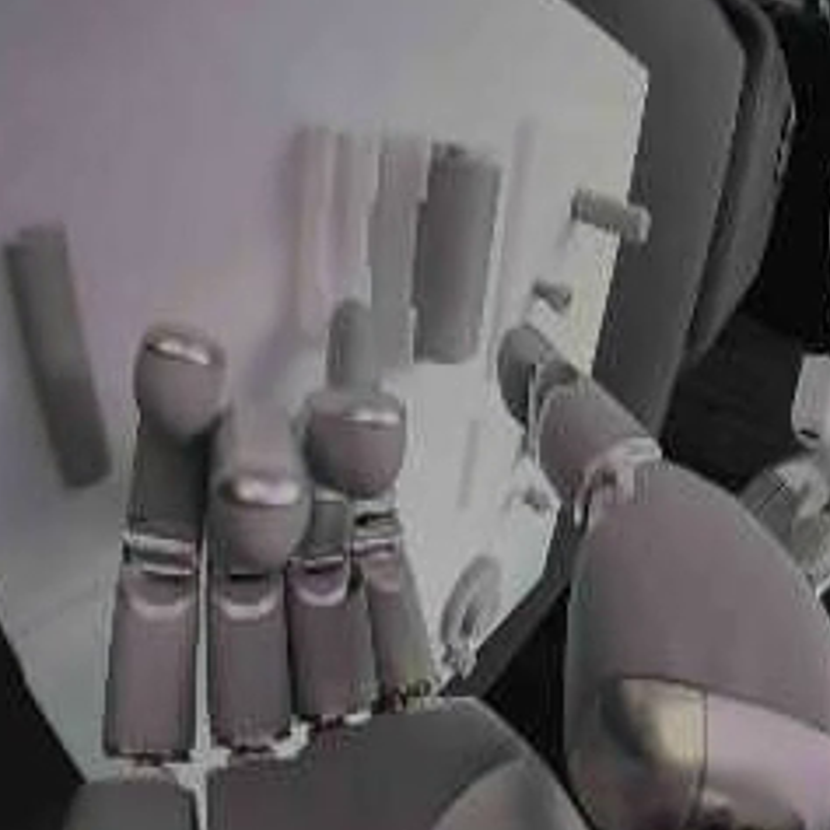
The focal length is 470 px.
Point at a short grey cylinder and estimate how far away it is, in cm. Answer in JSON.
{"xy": [457, 222], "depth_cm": 14.8}
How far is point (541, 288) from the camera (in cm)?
24.2
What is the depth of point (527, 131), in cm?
20.0
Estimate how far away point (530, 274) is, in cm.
24.0
